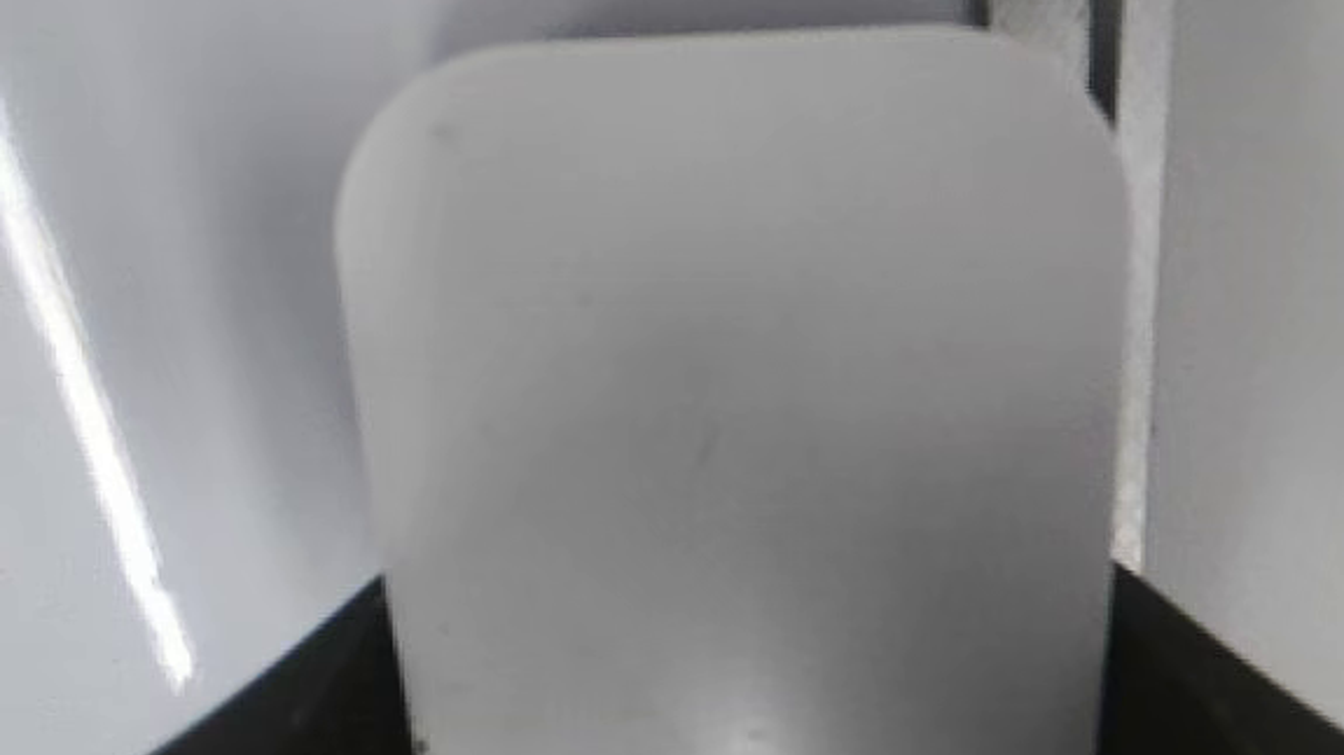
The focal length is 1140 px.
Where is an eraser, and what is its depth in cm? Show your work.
Location: (728, 412)
Endpoints: (375, 511), (1109, 511)
Span in pixels = 1109 − 375 = 734 px
True span ≈ 6.0 cm
Distance from the camera = focal length × true span / span in pixels = 1140 × 6.0 / 734 = 9.3 cm
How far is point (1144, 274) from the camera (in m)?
0.124
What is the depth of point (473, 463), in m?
0.092
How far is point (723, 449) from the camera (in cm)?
9.2
